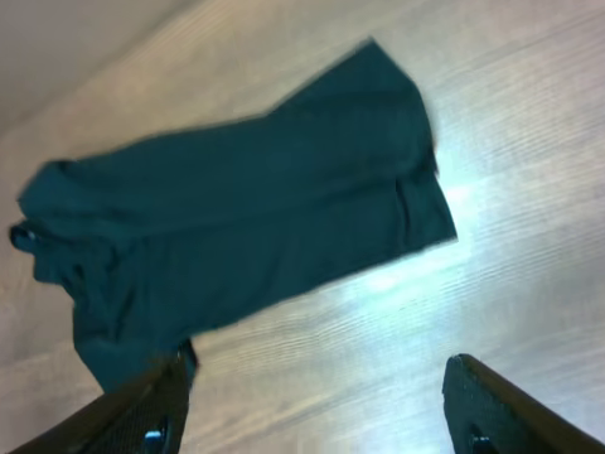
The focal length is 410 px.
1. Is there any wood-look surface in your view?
Yes, there is.
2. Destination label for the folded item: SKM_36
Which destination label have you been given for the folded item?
SKM_36
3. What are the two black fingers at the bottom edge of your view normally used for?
Gripping and holding objects.
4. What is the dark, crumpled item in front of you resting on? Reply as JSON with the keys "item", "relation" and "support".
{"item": "dark cloth", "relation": "on", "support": "wood-look surface"}
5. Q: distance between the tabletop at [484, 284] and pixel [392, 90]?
The tabletop at [484, 284] and pixel [392, 90] sit about 22.8 centimetres from each other.
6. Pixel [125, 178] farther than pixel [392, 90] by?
From the viewpoint, pixel [125, 178] is farther than pixel [392, 90] by approximately 10.7 centimetres.
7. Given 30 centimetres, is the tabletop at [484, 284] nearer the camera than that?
No
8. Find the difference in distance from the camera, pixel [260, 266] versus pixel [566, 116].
The camera's distance to pixel [260, 266] is greater than its distance to pixel [566, 116] by 11.2 centimetres.
